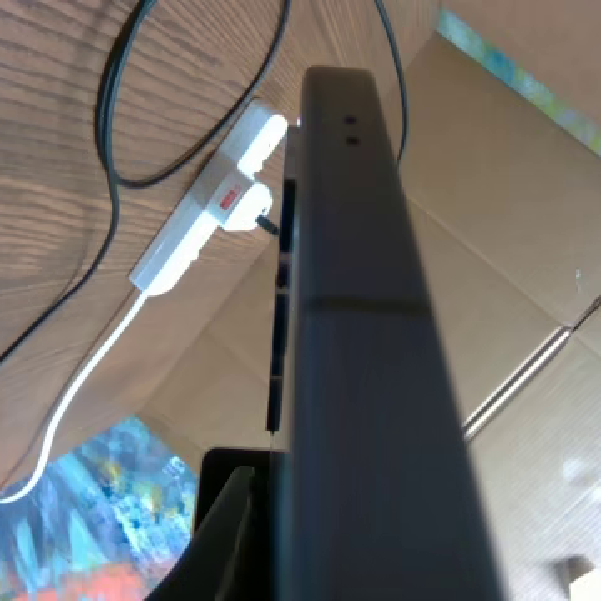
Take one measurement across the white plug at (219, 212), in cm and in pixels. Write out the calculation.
Real size ≈ 20.2 cm
Edge pixels: (163, 292), (285, 119)
Apparent size = √((285 − 163)² + (292 − 119)²) = 212 px
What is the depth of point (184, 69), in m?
0.352
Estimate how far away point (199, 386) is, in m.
0.942
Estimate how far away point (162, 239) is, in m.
0.498
